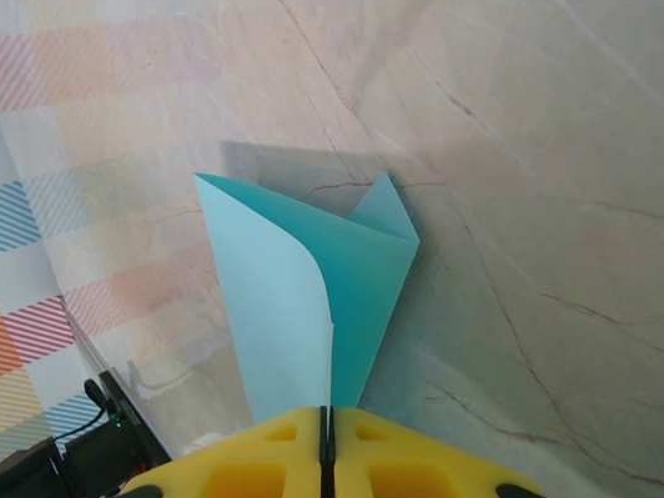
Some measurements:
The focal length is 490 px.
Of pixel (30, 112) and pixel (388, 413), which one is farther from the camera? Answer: Looks like pixel (30, 112).
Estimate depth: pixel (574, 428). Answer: I'd estimate 0.083 metres.
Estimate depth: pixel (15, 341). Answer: Its depth is about 0.688 metres.
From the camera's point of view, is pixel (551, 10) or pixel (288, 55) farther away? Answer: It would be pixel (288, 55).
